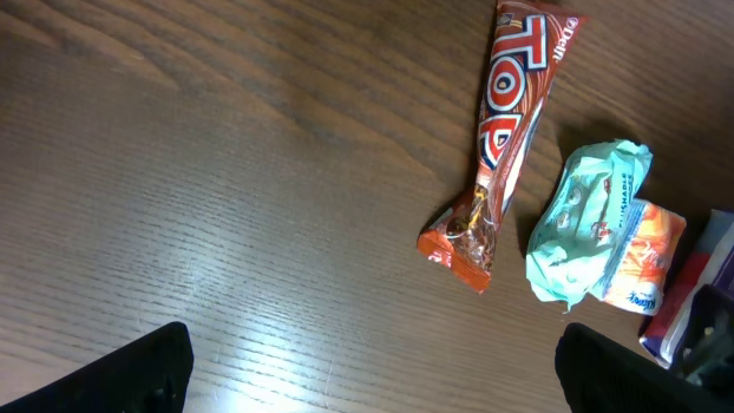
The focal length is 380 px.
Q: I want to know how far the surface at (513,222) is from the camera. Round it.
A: approximately 27 cm
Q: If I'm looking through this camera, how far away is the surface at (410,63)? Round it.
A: approximately 23 cm
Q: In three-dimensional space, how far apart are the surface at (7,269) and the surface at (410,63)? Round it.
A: approximately 26 cm
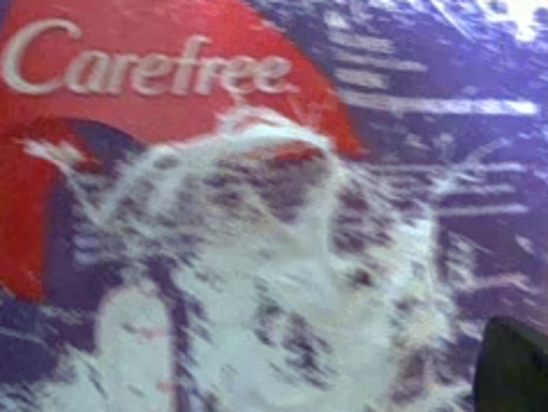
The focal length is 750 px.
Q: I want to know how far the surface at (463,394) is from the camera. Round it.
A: approximately 10 cm
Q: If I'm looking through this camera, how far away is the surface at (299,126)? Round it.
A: approximately 10 cm
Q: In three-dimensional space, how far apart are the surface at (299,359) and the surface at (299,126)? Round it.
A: approximately 3 cm
